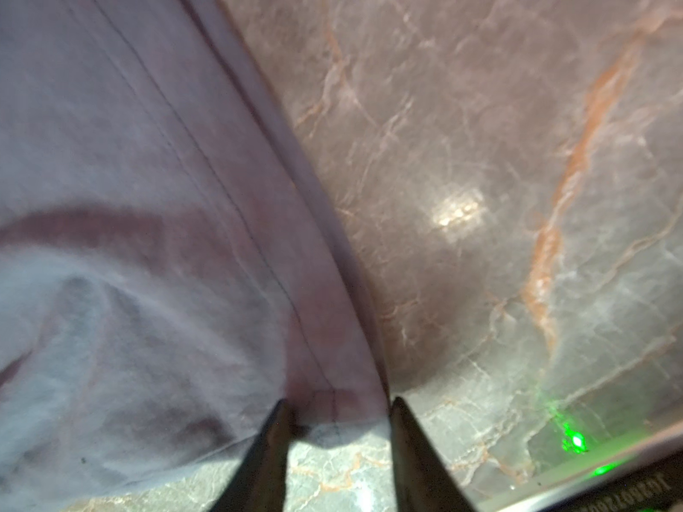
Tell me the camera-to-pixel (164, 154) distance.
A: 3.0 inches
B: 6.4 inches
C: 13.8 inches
A: 3.0 inches
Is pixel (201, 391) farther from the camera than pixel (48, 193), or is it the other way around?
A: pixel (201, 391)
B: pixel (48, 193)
A: pixel (201, 391)
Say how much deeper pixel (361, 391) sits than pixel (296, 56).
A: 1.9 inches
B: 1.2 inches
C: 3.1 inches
B: 1.2 inches
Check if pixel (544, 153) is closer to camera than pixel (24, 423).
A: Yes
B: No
A: Yes
